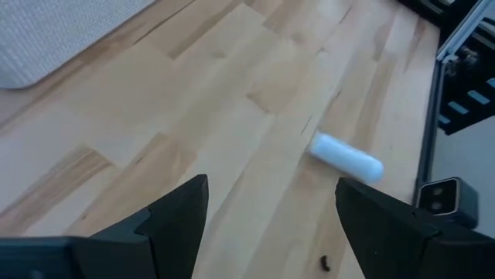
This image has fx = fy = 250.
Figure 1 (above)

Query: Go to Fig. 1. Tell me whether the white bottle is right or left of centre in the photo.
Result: right
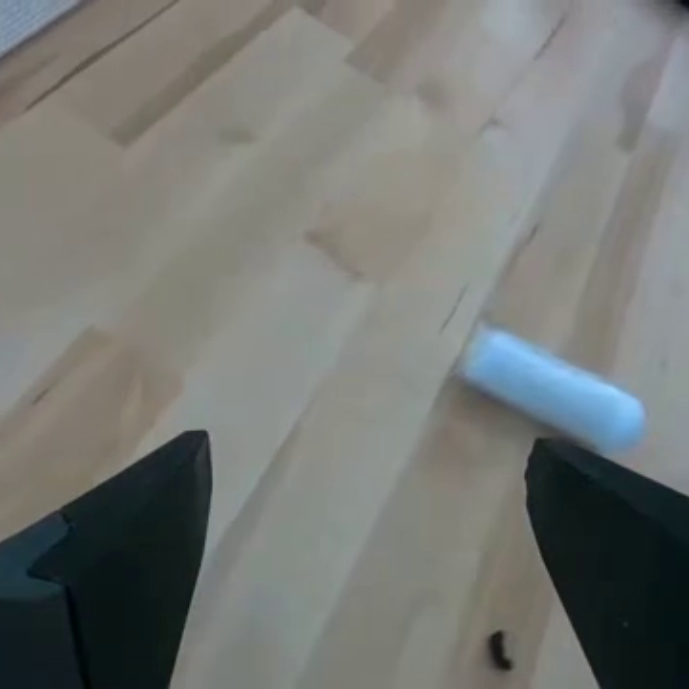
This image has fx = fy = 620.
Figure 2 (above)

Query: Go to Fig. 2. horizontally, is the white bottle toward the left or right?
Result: right
